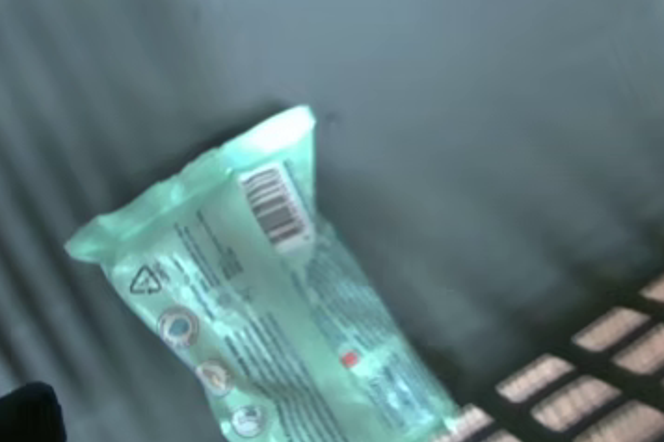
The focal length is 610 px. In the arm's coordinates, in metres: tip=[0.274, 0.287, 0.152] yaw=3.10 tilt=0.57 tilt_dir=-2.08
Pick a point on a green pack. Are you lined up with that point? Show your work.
Green pack: at (229, 266)
Spot straight below the gripper: (278, 323)
Offset right in the image ≈ -0.015 m
Offset up in the image ≈ 0.018 m
Image right, in the arm's axes = (cos(yaw), sin(yaw)) = (cos(3.10), sin(3.10)) = (-0.999, 0.042)
Image up, in the arm's axes = (-sin(yaw), cos(yaw)) = (-0.042, -0.999)
Move = offset right × image right + offset up × image up = -0.015 × (-0.999, 0.042) + 0.018 × (-0.042, -0.999) = (0.014, -0.019) m
Goal = tip + move = (0.274, 0.287) + (0.014, -0.019) = (0.288, 0.268) m
Distance to move = √(0.014² + (-0.019)²) = 0.024 m
Lined up (within 0.02 m)? 0.024 ≥ 0.02, so no
